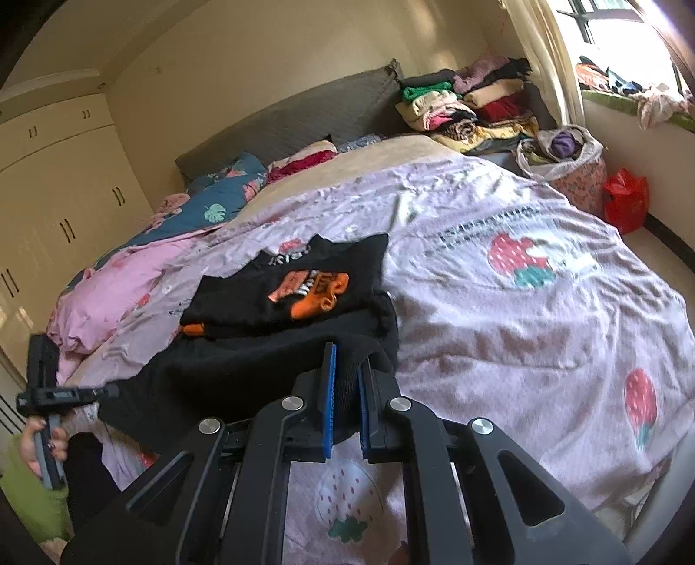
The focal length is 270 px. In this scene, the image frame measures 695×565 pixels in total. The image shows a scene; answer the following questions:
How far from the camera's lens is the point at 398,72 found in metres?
1.577

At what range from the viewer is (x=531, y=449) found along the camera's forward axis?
12.4 centimetres

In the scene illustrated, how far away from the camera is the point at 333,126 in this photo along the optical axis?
183.2 cm

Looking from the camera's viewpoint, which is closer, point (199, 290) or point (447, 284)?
point (447, 284)

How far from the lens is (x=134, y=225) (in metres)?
2.163

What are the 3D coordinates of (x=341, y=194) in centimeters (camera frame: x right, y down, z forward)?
(-1.3, -27.2, 76.4)

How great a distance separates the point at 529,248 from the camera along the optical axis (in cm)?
29.3

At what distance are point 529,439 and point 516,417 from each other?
0.023 m

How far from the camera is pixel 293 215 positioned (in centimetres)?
76.3

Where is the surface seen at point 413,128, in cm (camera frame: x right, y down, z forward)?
(50.0, -115.6, 168.1)

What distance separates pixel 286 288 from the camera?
40.5cm

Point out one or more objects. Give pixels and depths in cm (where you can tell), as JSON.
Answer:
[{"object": "red bag", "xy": [626, 200]}, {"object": "laundry bag", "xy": [565, 166]}, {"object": "pink bedspread", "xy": [521, 313]}, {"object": "small black shirt", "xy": [287, 300], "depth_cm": 36.9}, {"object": "pink blanket", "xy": [113, 296]}]

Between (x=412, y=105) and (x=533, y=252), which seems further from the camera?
(x=412, y=105)

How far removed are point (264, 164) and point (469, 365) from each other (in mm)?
2185

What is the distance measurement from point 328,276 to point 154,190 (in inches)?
119.13

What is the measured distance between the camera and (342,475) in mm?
172

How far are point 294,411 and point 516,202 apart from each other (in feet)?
1.607

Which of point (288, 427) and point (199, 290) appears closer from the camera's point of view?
point (288, 427)
